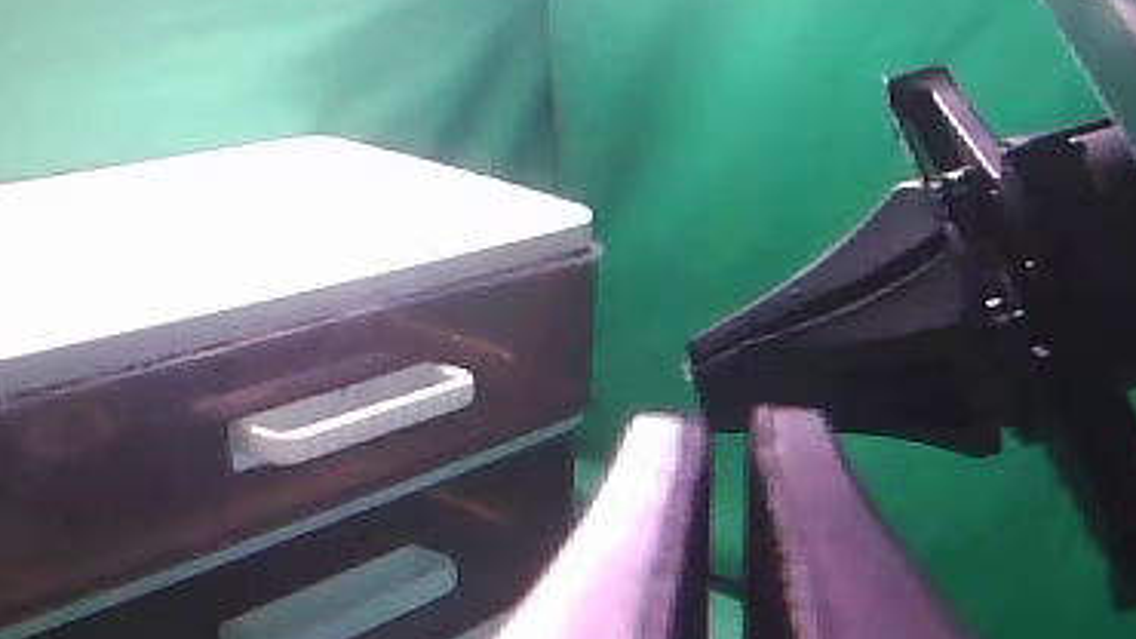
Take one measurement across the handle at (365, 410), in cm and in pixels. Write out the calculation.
Real size ≈ 10.1 cm
Edge pixels: (233, 452), (470, 378)
Size in pixels = √((470 − 233)² + (452 − 378)²) = 248 px
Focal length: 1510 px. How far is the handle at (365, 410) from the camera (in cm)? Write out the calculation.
Distance from the camera = focal length × real size / size in pixels = 1510 × 10.1 / 248 = 61.5 cm
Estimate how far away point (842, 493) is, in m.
0.10
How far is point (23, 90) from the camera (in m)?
0.76
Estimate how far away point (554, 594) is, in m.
0.09
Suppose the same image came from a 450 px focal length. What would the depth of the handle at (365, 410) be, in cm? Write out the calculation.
Distance from the camera = focal length × real size / size in pixels = 450 × 10.1 / 248 = 18.3 cm
